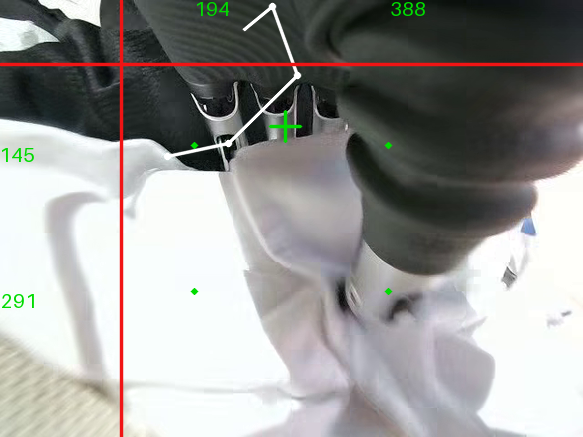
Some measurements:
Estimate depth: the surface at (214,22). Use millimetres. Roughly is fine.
60 millimetres
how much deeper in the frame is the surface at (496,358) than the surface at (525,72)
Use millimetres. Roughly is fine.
79 millimetres
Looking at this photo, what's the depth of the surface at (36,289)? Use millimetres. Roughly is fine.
107 millimetres
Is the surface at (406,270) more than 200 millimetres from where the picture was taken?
no
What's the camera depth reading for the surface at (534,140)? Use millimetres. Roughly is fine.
42 millimetres
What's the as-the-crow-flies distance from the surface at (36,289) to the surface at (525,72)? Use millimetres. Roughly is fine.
153 millimetres
